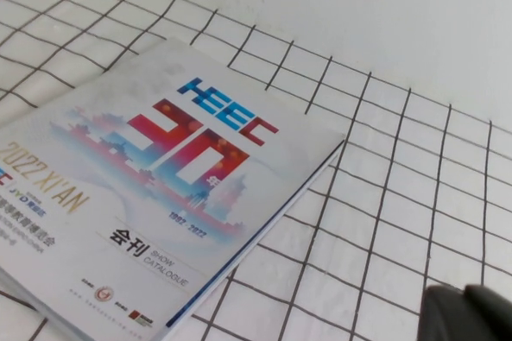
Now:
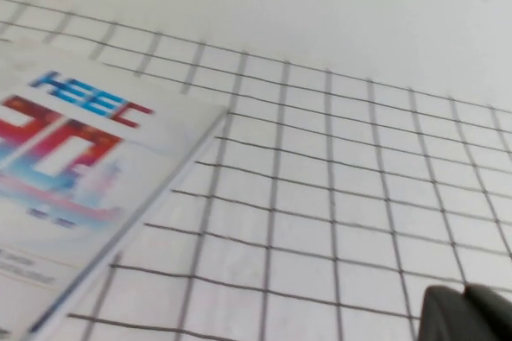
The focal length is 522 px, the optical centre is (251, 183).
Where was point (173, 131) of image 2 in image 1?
[293, 155]
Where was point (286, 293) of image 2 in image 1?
[370, 339]
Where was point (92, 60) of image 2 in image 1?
[230, 69]
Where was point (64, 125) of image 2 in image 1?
[203, 135]
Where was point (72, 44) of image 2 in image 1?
[217, 48]
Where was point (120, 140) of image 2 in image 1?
[247, 156]
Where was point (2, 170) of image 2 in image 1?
[152, 172]
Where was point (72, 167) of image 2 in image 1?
[206, 177]
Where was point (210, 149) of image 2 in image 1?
[321, 177]
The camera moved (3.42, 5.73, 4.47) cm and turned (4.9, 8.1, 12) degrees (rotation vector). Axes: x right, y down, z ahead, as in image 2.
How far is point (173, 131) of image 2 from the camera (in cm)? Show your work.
Match in image 1: (293, 155)
Lens distortion: small
With the camera's turn undone = (293, 155) rotated by (-4.9, -8.1, -12) degrees = (217, 199)
Parallax in y = 199 - 131 = 68 px
Pixels from centre = 199 - 183 = 16 px
Depth = (focal length × move down - pixels from centre × move ahead) / parallax = (522 × 5.73 - 16 × 4.47) / 68 = (2991.06 - 71.52) / 68 = 2919.54 / 68 = 42.9 cm
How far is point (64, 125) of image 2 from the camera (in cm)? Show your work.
Match in image 1: (203, 135)
Lens distortion: small
With the camera's turn undone = (203, 135) rotated by (-4.9, -8.1, -12) degrees = (123, 198)
Parallax in y = 198 - 125 = 73 px
Pixels from centre = 198 - 183 = 15 px
Depth = (focal length × move down - pixels from centre × move ahead) / parallax = (522 × 5.73 - 15 × 4.47) / 73 = (2991.06 - 67.05) / 73 = 2924.01 / 73 = 40.1 cm
